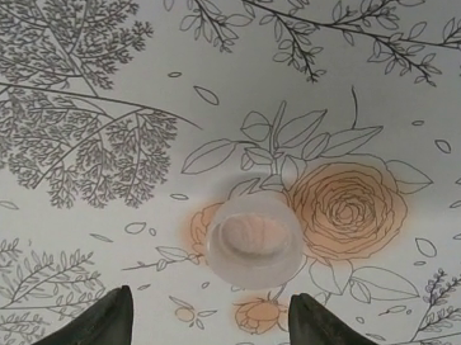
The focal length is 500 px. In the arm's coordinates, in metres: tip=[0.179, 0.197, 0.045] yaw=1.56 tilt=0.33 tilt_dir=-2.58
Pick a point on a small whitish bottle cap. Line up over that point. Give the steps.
Small whitish bottle cap: pixel (254, 240)
Going straight down, the gripper lands at: (228, 241)
Error right in the picture ≈ 0.009 m
Error up in the picture ≈ 0.000 m
Picture right, in the arm's axes = (cos(yaw), sin(yaw)) = (cos(1.56), sin(1.56)) = (0.011, 1.000)
Picture up, in the arm's axes = (-sin(yaw), cos(yaw)) = (-1.000, 0.011)
Move = error right * picture right + error up * picture up = 0.009 * (0.011, 1.000) + 0.000 * (-1.000, 0.011) = (0.000, 0.009) m
Target = tip + move = (0.179, 0.197) + (0.000, 0.009) = (0.179, 0.206) m
Length of the move = sqrt(0.000^2 + 0.009^2) = 0.009 m
Lined up to begin with (within 0.02 m)? 0.009 < 0.02, so yes
